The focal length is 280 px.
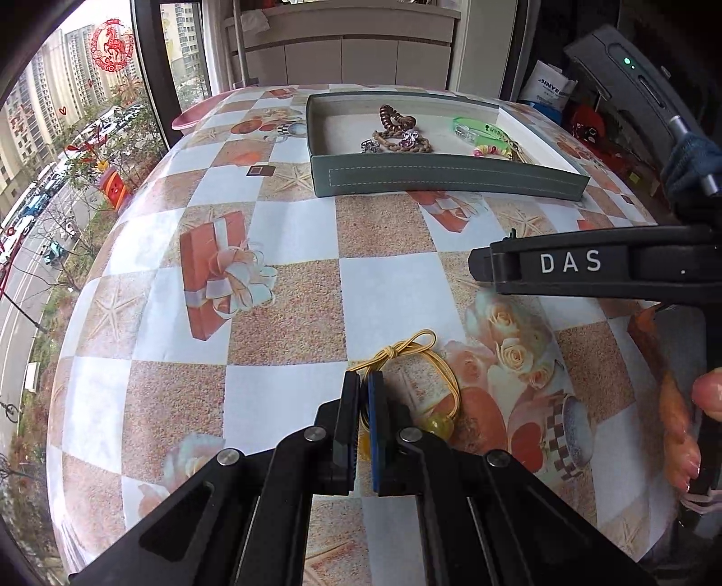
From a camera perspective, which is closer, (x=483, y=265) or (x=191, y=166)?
(x=483, y=265)

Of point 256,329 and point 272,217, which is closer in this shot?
point 256,329

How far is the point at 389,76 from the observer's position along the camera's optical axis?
1.104m

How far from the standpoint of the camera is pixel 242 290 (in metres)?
0.153

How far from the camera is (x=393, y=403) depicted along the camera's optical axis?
100 mm

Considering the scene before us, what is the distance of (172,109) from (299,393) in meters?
1.296

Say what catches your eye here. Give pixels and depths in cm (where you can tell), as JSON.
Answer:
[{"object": "gold elastic hair tie", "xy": [409, 345]}, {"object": "yellow bead", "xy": [437, 425], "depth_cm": 11.3}, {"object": "pink dish", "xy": [194, 115], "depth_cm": 82.1}]

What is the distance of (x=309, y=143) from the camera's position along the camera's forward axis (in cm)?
18.8

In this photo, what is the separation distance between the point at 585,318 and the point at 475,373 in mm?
104

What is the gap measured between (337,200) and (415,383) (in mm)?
146

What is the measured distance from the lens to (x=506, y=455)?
6.5 centimetres

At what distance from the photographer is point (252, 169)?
222 mm

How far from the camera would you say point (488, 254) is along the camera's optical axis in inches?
5.35

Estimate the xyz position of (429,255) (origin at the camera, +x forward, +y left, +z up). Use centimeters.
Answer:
(17.3, -4.2, 3.4)

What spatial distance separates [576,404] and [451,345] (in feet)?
0.286

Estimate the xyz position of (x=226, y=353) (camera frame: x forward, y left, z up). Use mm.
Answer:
(131, 71, -24)

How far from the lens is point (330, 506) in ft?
0.319

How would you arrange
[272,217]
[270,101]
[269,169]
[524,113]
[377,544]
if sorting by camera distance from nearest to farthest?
[377,544] < [272,217] < [269,169] < [270,101] < [524,113]
